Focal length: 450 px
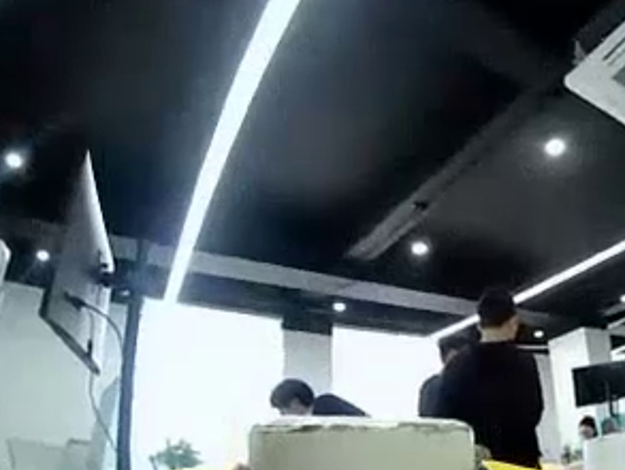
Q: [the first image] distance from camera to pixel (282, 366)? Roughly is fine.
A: 4.6 m
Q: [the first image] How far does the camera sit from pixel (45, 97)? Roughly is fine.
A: 2.5 m
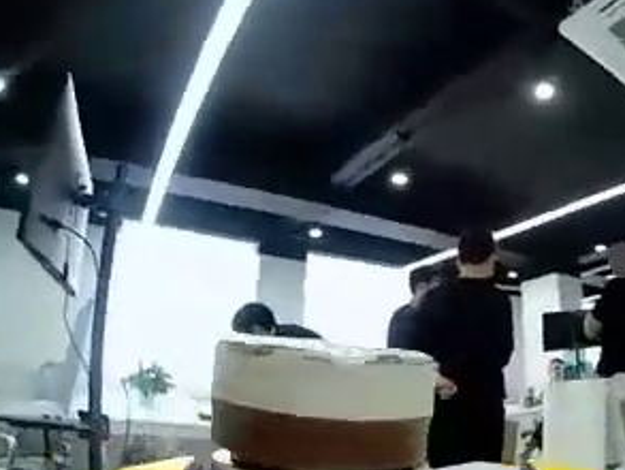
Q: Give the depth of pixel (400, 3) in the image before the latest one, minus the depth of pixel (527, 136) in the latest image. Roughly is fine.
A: -1.1 m
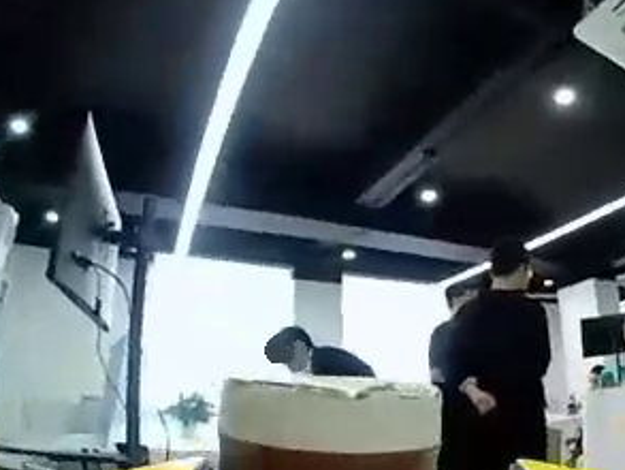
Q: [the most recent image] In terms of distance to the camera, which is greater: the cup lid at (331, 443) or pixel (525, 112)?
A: pixel (525, 112)
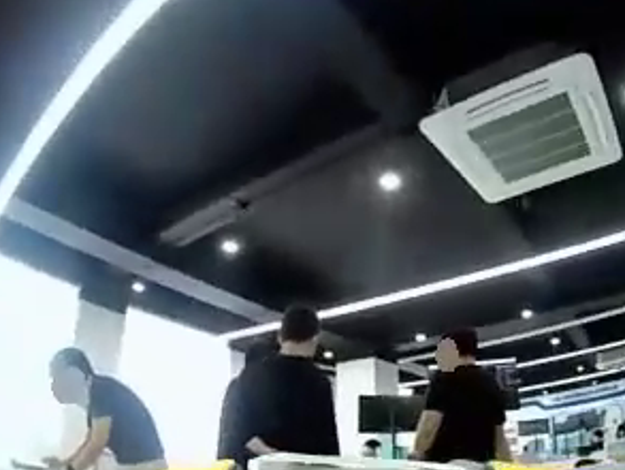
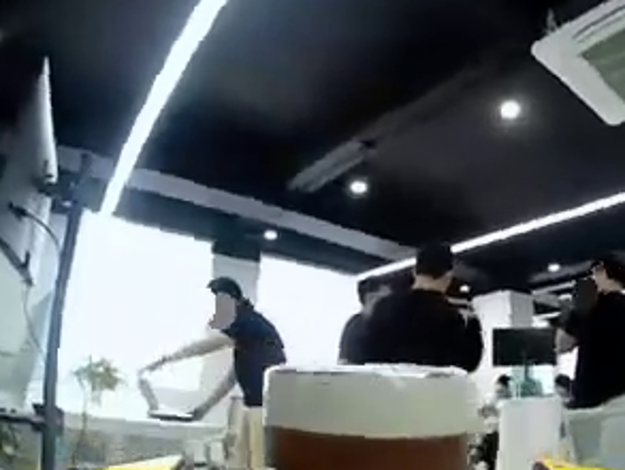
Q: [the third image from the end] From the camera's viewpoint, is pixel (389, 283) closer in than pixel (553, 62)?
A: no
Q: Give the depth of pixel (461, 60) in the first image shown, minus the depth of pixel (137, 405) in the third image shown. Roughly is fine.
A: 1.3 m
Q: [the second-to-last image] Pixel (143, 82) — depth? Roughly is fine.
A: 2.4 m
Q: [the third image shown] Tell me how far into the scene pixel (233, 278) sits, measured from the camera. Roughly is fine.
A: 4.7 m
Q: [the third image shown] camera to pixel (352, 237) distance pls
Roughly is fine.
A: 4.4 m
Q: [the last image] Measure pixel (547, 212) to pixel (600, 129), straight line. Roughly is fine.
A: 1.4 m
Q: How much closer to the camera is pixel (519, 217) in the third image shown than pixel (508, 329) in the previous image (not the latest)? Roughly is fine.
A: 0.9 m
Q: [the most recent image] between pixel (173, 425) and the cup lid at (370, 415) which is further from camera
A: pixel (173, 425)
